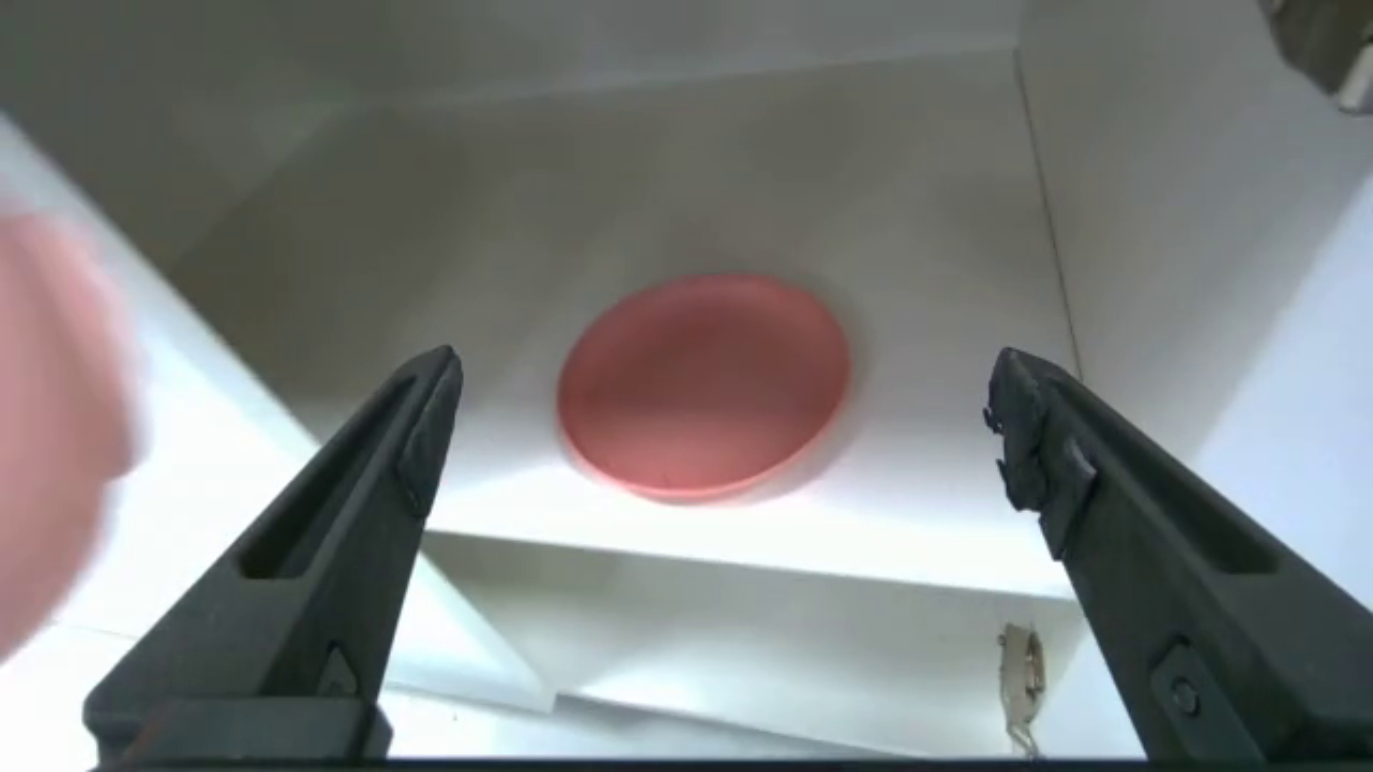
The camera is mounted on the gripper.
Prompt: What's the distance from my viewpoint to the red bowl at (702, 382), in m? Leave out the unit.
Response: 0.401

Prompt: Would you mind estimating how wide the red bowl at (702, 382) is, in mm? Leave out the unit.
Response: 166

